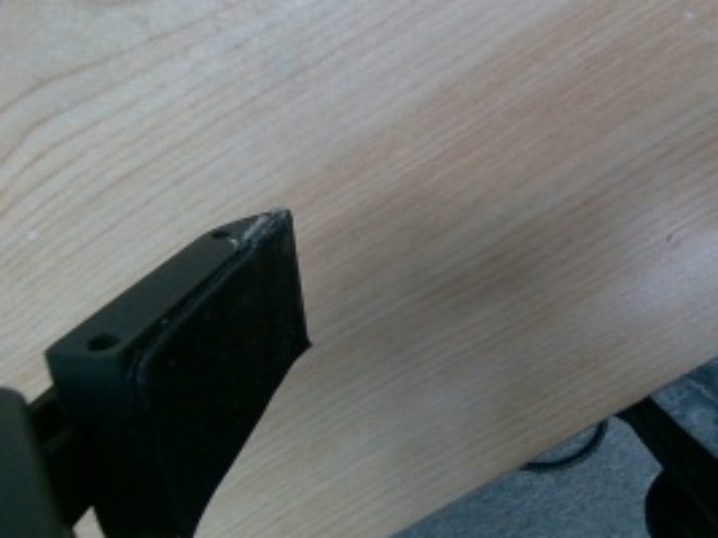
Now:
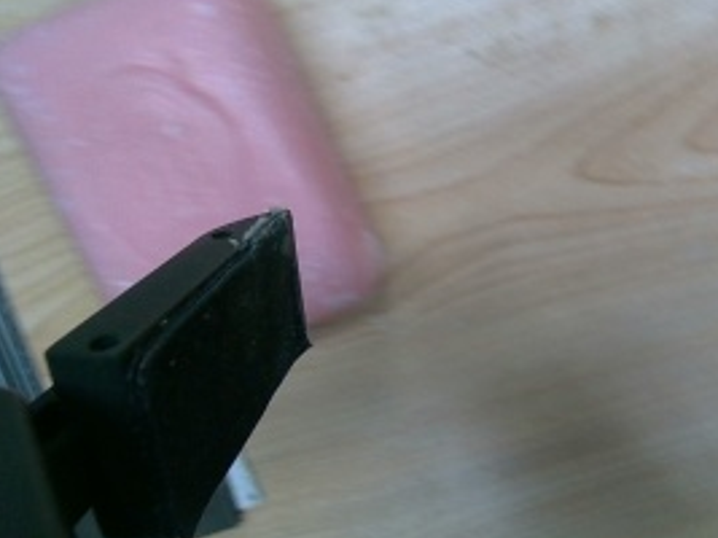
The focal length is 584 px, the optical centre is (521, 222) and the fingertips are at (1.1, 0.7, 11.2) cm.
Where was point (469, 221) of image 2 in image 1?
out of view
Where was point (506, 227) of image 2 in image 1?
[33, 98]
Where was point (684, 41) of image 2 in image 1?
out of view
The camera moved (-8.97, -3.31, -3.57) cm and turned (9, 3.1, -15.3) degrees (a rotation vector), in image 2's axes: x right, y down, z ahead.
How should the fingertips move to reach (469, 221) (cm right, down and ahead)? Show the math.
Same point in image 1: out of view, so can't triangulate
Estimated depth ≈ 14.7 cm
Right of the camera = (x − centre x) × depth / focal length = (469 − 521) × 14.7 / 584 = -1.3 cm
Down from the camera = (y − centre y) × depth / focal length = (221 − 222) × 14.7 / 584 = 0.0 cm
From the fingertips = (right, down, depth) − fingertips = (-1.3, 0.0, 14.7) − (1.1, 0.7, 11.2) = (-2.4, -0.7, 3.5) cm
If I closed now, would that point be between the fingertips? no
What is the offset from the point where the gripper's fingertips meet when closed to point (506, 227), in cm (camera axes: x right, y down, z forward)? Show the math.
Same point in image 1: (33, 98)
Lens distortion: small
With the camera's turn undone = (33, 98) rotated by (-9, -3.1, 15.3) degrees = (37, 59)
Disparity in x = 37 − 506 = -469 px
Pixels from centre = 37 − 521 = -484 px
Depth = (focal length × move right − pixels from centre × move ahead) / disparity = (584 × (-8.97) − (-484) × (-3.57)) / (-469) = (-5238.48 − 1727.88) / (-469) = -6966.36 / (-469) = 14.9 cm
Right of the camera = (x − centre x) × depth / focal length = (506 − 521) × 14.9 / 584 = -0.4 cm
Down from the camera = (y − centre y) × depth / focal length = (227 − 222) × 14.9 / 584 = 0.1 cm
From the fingertips = (right, down, depth) − fingertips = (-0.4, 0.1, 14.9) − (1.1, 0.7, 11.2) = (-1.5, -0.6, 3.7) cm
If I closed now, would that point be between the fingertips? no
